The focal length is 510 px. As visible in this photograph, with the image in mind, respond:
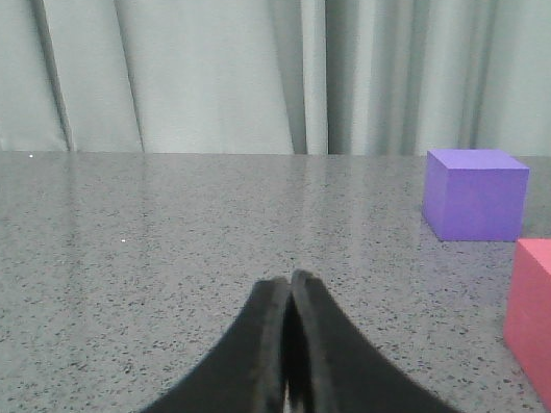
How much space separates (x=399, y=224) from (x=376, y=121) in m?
0.256

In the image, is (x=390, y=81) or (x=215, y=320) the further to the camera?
(x=390, y=81)

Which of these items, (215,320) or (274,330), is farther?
(215,320)

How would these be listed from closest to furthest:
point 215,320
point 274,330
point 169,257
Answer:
point 274,330
point 215,320
point 169,257

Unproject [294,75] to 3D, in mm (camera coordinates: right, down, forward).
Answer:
(24, -166, 641)

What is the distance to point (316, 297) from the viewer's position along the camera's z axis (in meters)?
0.107

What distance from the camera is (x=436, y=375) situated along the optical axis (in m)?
0.252

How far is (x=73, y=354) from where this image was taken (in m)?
0.273

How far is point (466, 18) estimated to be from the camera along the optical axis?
0.601m

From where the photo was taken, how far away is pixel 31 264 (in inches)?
14.62

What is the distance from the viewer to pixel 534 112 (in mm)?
631

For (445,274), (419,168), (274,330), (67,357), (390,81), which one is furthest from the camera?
(390,81)

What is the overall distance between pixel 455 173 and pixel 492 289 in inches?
3.71

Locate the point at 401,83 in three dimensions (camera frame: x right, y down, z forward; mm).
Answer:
(162, -158, 651)

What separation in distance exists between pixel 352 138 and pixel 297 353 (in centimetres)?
58.6

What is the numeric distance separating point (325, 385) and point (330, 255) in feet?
1.010

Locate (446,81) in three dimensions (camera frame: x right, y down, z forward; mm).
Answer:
(211, -154, 626)

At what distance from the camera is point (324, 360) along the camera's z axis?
0.263ft

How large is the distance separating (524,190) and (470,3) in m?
0.315

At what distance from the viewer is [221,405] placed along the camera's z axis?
6.8 cm

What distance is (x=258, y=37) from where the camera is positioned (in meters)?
0.612

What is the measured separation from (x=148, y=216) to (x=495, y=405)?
318 mm
